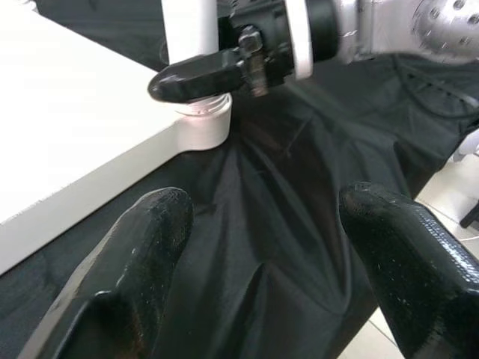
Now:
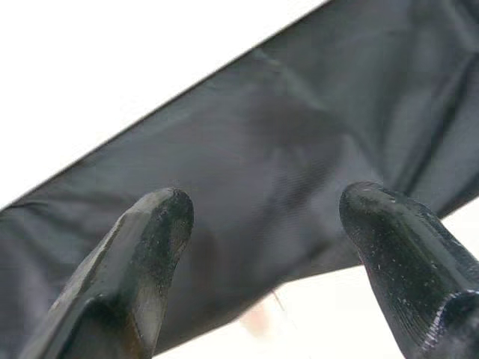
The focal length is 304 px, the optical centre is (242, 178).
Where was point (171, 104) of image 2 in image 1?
out of view
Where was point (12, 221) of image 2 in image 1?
out of view
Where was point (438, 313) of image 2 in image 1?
on the gripper
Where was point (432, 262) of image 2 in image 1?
on the gripper
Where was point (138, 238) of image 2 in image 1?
on the gripper
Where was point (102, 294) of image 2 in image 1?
on the gripper
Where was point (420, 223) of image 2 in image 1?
on the gripper
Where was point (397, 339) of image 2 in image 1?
on the gripper
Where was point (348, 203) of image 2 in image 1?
on the gripper
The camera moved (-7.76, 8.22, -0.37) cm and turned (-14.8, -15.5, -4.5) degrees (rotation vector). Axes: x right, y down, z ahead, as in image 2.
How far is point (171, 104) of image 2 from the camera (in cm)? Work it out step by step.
Match in image 1: out of view, so can't triangulate
Depth ~ 19.1 cm
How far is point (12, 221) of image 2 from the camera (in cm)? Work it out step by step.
Match in image 1: out of view, so can't triangulate
Depth ~ 17.8 cm
